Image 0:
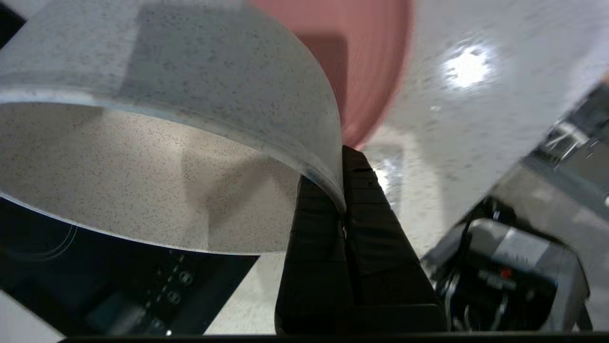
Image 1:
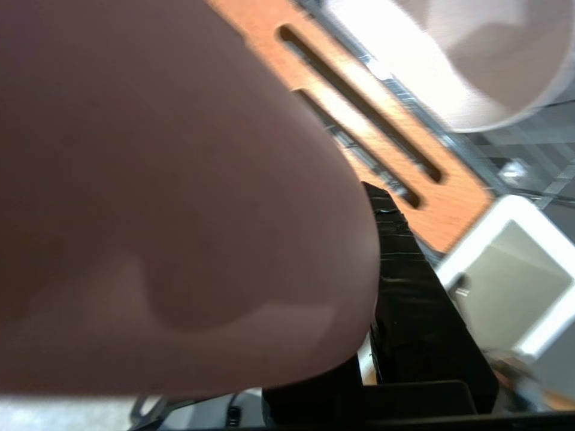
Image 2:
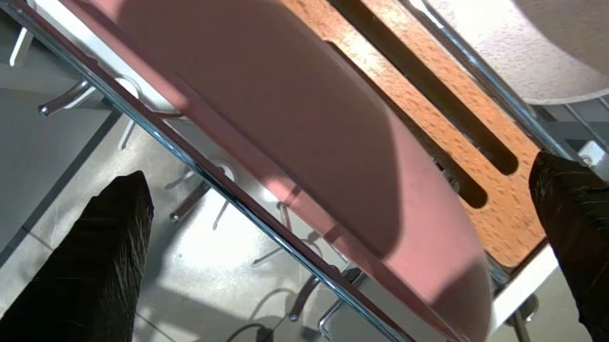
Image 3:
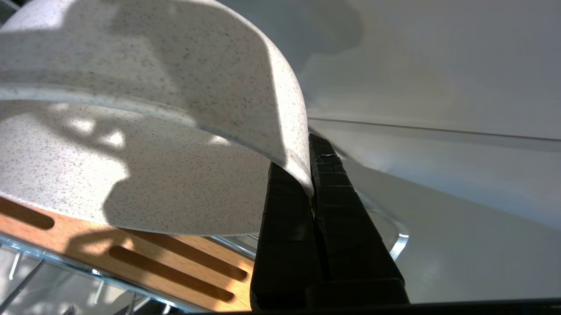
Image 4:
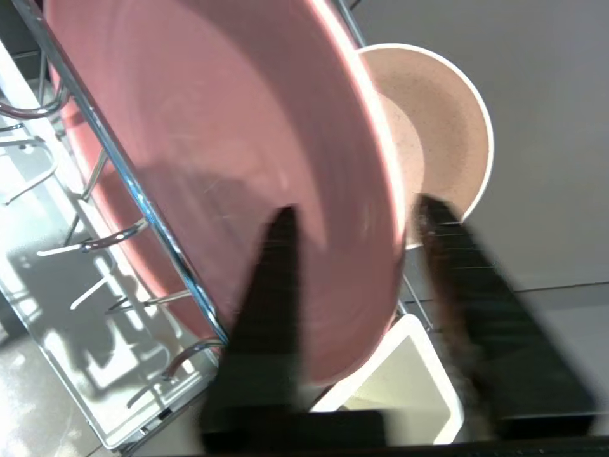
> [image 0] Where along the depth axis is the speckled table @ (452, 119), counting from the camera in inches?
7.1 inches
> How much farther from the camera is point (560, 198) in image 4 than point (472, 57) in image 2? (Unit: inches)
5.1 inches
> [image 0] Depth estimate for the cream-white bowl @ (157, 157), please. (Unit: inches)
6.9 inches
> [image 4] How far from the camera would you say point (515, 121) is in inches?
12.5 inches
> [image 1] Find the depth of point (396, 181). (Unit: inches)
8.0 inches
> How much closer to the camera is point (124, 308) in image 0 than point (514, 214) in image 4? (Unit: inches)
2.3 inches
